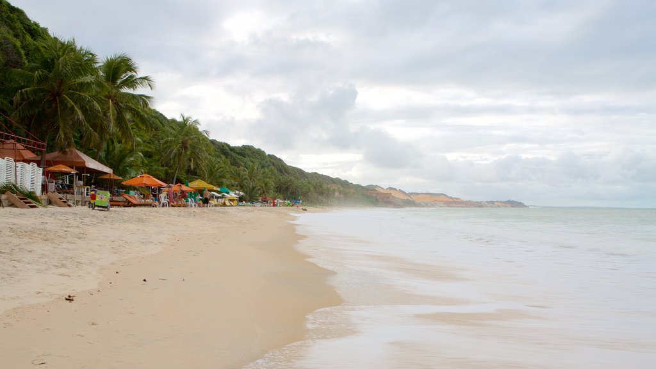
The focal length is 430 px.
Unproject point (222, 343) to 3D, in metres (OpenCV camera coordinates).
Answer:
(-0.93, 1.40, 3.75)

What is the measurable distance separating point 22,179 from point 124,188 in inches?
738

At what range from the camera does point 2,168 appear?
1366cm

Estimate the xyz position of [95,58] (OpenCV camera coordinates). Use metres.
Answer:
(-12.10, -6.54, 22.09)

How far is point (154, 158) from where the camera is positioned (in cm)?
4072

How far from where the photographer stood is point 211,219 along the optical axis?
2158 cm

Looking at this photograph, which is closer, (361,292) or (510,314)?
(510,314)

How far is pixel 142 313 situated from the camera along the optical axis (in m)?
4.31

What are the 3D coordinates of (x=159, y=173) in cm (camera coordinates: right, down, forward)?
(-1526, -101, 3844)

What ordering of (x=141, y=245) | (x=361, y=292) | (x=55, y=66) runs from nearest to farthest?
(x=361, y=292)
(x=141, y=245)
(x=55, y=66)

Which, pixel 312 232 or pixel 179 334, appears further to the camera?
pixel 312 232

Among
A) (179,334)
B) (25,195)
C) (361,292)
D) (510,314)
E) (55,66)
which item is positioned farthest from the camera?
(55,66)

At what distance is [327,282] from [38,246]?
4.63 m

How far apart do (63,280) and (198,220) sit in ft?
46.3

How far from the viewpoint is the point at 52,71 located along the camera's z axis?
1988 centimetres

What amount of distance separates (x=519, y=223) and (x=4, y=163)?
34258mm

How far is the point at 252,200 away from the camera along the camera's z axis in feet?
228

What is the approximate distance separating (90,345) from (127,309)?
3.51 ft

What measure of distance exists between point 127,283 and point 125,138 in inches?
829

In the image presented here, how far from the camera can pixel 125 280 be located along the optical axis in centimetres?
568

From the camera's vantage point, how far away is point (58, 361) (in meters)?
3.00

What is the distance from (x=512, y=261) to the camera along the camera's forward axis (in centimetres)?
1121

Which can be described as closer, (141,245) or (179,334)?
(179,334)
